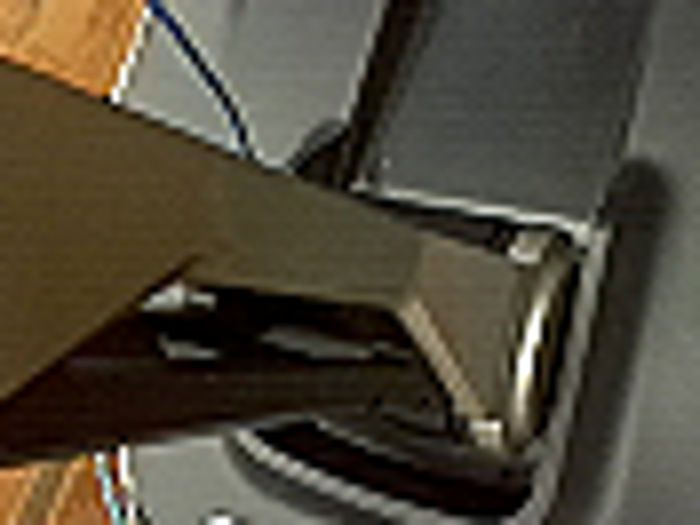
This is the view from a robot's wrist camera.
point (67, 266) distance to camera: 168mm.
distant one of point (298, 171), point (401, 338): Point (298, 171).
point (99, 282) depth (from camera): 174mm.
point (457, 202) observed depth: 473mm.
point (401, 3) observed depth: 508mm.
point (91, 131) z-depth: 158mm.
